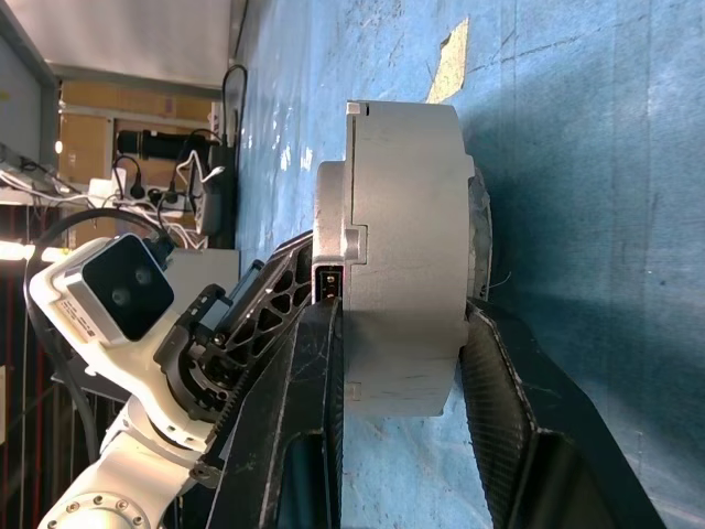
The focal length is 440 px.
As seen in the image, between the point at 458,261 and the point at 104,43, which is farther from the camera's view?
the point at 104,43

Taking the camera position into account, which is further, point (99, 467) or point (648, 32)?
point (99, 467)

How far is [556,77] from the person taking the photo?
4.35 inches

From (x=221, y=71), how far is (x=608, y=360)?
1036 millimetres

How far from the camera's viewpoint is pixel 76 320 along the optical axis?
18.2cm

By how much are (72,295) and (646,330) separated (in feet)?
0.643

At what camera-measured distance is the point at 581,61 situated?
0.340ft

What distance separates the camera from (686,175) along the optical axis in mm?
82

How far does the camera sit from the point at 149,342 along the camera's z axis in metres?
0.196

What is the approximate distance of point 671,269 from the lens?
0.276 feet

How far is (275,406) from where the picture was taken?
0.066m

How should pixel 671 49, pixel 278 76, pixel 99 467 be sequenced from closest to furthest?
pixel 671 49 < pixel 99 467 < pixel 278 76

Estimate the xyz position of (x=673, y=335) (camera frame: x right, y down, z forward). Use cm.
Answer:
(6.3, 1.4, 8.3)

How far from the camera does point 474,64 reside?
0.469 feet

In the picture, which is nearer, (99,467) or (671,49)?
(671,49)

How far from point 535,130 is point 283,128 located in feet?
1.163

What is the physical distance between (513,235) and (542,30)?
0.182ft

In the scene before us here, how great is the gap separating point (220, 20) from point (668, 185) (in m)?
0.922

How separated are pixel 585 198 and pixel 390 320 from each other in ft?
0.184

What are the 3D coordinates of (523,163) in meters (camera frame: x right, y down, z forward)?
(0.049, -0.028, 0.121)

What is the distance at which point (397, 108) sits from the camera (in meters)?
0.103

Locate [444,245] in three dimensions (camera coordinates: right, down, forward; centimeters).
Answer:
(1.9, -0.4, 8.6)

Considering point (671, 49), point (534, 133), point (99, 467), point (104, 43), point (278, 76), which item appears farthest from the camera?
point (104, 43)
